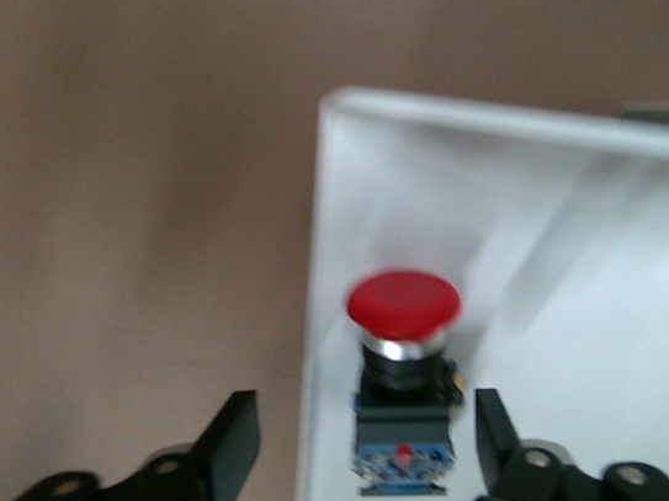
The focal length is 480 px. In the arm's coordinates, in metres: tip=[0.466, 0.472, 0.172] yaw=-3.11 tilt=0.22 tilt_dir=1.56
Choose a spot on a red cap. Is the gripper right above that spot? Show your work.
Red cap: pixel (398, 304)
Spot straight below the gripper: (373, 323)
Gap right in the picture ≈ 0.011 m
Gap up in the picture ≈ 0.007 m
Picture right, in the arm's axes = (cos(yaw), sin(yaw)) = (cos(-3.11), sin(-3.11)) = (-1.000, -0.032)
Picture up, in the arm's axes = (-sin(yaw), cos(yaw)) = (0.032, -1.000)
Move = gap right · picture right + gap up · picture up = 0.011 · (-1.000, -0.032) + 0.007 · (0.032, -1.000) = (-0.011, -0.007) m
Target = tip + move = (0.466, 0.472) + (-0.011, -0.007) = (0.455, 0.465) m
Distance to move = √((-0.011)² + (-0.007)²) = 0.013 m
Lined up (within 0.02 m)? 0.013 < 0.02, so yes
